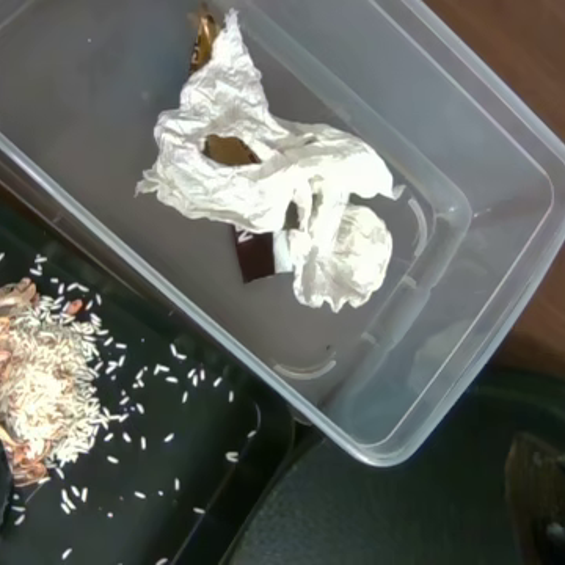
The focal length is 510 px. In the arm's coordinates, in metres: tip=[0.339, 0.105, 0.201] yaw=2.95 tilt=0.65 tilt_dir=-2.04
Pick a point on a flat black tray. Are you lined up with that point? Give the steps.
Flat black tray: at (168, 424)
Spot straight below the gripper: (184, 396)
Gap right in the picture ≈ -0.008 m
Gap up in the picture ≈ -0.016 m
Picture right, in the arm's axes = (cos(yaw), sin(yaw)) = (cos(2.95), sin(2.95)) = (-0.982, 0.190)
Picture up, in the arm's axes = (-sin(yaw), cos(yaw)) = (-0.190, -0.982)
Move = gap right * picture right + gap up * picture up = -0.008 * (-0.982, 0.190) + (-0.016) * (-0.190, -0.982) = (0.011, 0.014) m
New position = tip + move = (0.339, 0.105) + (0.011, 0.014) = (0.350, 0.119) m
Distance to move = sqrt(0.011^2 + 0.014^2) = 0.018 m
Lined up (within 0.02 m)? 0.018 < 0.02, so yes
